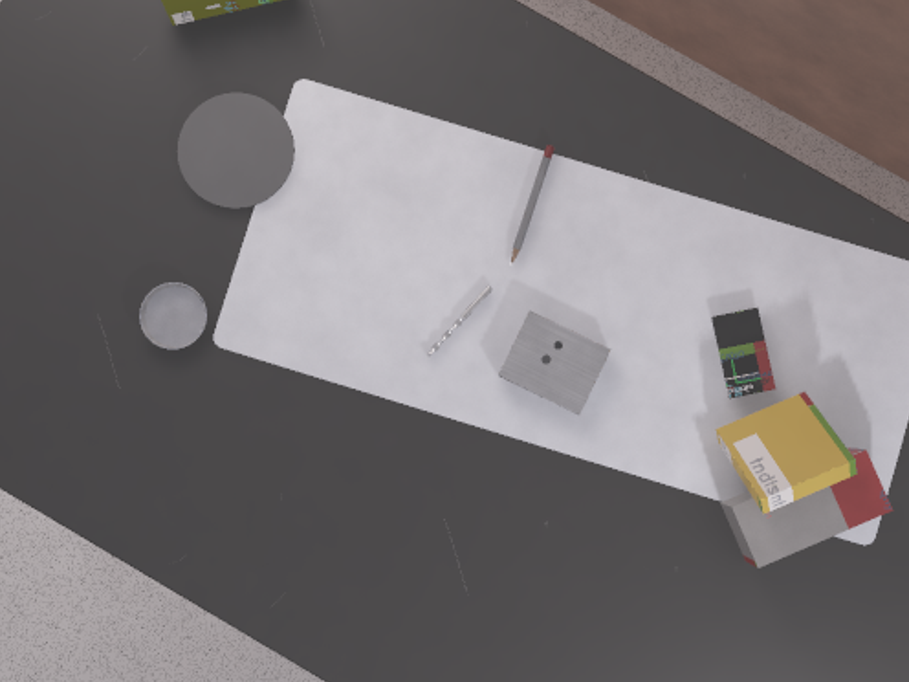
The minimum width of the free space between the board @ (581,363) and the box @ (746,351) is 9.0 cm.
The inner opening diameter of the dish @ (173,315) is 5.4 cm.
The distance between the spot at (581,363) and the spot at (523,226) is 12.6 cm.
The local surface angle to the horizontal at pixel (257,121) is 0 degrees.
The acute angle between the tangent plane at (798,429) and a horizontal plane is 44 degrees.
